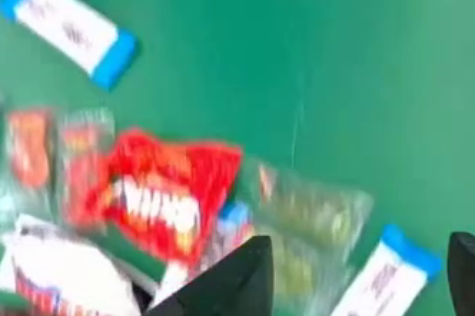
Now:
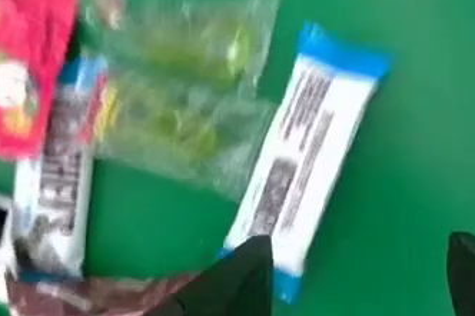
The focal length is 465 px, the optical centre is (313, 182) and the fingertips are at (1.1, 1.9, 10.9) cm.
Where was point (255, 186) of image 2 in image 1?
out of view
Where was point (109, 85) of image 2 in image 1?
[249, 230]
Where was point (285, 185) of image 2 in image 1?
out of view
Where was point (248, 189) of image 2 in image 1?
out of view
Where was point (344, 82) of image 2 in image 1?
[406, 271]
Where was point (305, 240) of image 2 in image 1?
out of view
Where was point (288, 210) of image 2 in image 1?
out of view
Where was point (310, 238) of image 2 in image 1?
out of view
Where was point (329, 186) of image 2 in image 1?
out of view
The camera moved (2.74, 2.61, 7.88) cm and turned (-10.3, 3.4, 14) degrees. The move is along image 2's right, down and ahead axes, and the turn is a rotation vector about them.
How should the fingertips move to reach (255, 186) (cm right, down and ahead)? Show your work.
Same point in image 1: out of view, so can't triangulate
Estimated depth ≈ 16.6 cm
Right of the camera = (x − centre x) × depth / focal length = (255 − 313) × 16.6 / 465 = -2.1 cm
Down from the camera = (y − centre y) × depth / focal length = (186 − 182) × 16.6 / 465 = 0.1 cm
Offset = (right, down, depth) − fingertips = (-2.1, 0.1, 16.6) − (1.1, 1.9, 10.9) = (-3.2, -1.8, 5.7) cm
If I closed now, would that point be between the fingertips? no
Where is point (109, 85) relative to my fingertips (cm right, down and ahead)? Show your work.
Same point in image 1: (249, 230)
Lens distortion: small
With the camera's turn undone = (249, 230) rotated by (10.3, -3.4, -14) degrees = (225, 165)
Shift in x = 225 − 109 = 116 px
Pixels from centre = 225 − 313 = -88 px
Depth = (focal length × move right − pixels from centre × move ahead) / shift = (465 × 2.74 − (-88) × 7.88) / 116 = (1274.1 − (-693.44)) / 116 = 1967.54 / 116 = 17.0 cm
Right of the camera = (x − centre x) × depth / focal length = (109 − 313) × 17.0 / 465 = -7.5 cm
Down from the camera = (y − centre y) × depth / focal length = (85 − 182) × 17.0 / 465 = -3.5 cm
Offset = (right, down, depth) − fingertips = (-7.5, -3.5, 17.0) − (1.1, 1.9, 10.9) = (-8.6, -5.4, 6.1) cm
If I closed now, would that point be between the fingertips? no
